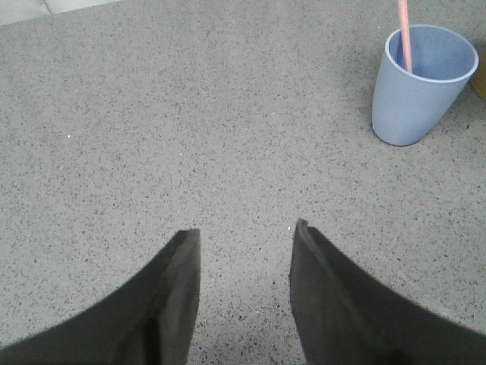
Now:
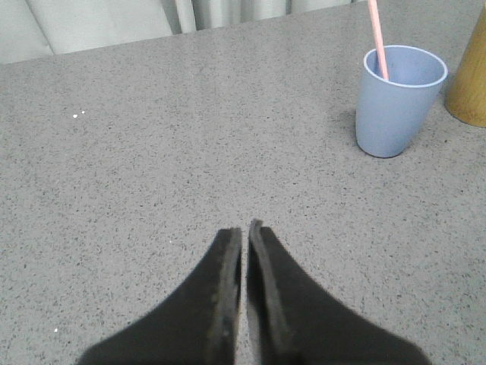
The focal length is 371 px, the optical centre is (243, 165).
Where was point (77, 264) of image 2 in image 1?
[86, 260]
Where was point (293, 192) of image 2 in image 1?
[302, 185]
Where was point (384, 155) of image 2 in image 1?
[400, 143]
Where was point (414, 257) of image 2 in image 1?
[423, 261]
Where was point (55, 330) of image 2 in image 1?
hidden
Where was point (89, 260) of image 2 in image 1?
[97, 256]
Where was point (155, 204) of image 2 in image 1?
[161, 196]
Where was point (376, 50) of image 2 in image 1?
[400, 31]
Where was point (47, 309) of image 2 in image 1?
[59, 306]
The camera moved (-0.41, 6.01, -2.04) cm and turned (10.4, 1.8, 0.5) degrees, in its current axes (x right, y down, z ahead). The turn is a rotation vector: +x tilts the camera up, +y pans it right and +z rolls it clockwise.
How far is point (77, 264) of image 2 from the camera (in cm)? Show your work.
Match in image 1: (86, 260)
Lens distortion: small
Corrected for the turn = (86, 260) rotated by (-10.4, -1.8, -0.5) degrees = (62, 340)
Disparity in y = 340 - 264 = 76 px
Pixels from centre = 340 - 165 = 175 px
Depth = (focal length * move down - pixels from centre * move ahead) / disparity = (371 * 6.01 - 175 * (-2.04)) / 76 = (2229.71 - (-357)) / 76 = 2586.71 / 76 = 34.0 cm
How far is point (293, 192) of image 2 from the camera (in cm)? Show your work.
Match in image 1: (302, 185)
Lens distortion: small
Corrected for the turn = (302, 185) rotated by (-10.4, -1.8, -0.5) degrees = (292, 253)
Disparity in y = 253 - 192 = 61 px
Pixels from centre = 253 - 165 = 88 px
Depth = (focal length * move down - pixels from centre * move ahead) / disparity = (371 * 6.01 - 88 * (-2.04)) / 61 = (2229.71 - (-179.52)) / 61 = 2409.23 / 61 = 39.5 cm
